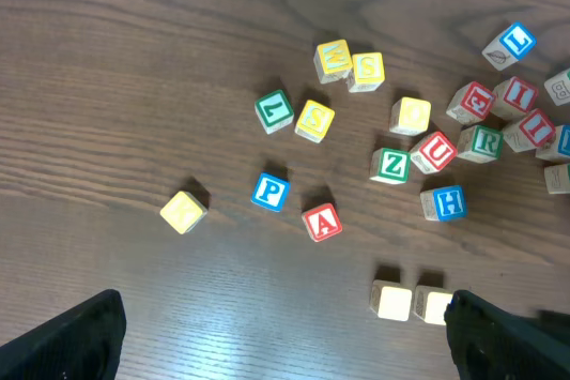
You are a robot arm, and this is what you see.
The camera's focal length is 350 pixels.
Question: Relative to the gripper, is the yellow cube at pixel 317,116 on the left?
Answer: no

Question: For a straight-on approach to the block at pixel 509,47, what lateral and vertical repositioning does the gripper need first, in centimeters? Reply in plain English.
Answer: Needs 23.3 cm right and 4.6 cm up to point at the block at pixel 509,47.

Question: How deep is the block at pixel 509,47 relative to the fingertips, in the gripper's pointing direction, in centimeters? Tell me briefly.
Answer: The block at pixel 509,47: 31.0 cm.

Question: How far does the camera sit from the yellow cube at pixel 317,116, in centimeters? Answer in a sentence.
Answer: It's 34.2 cm away.

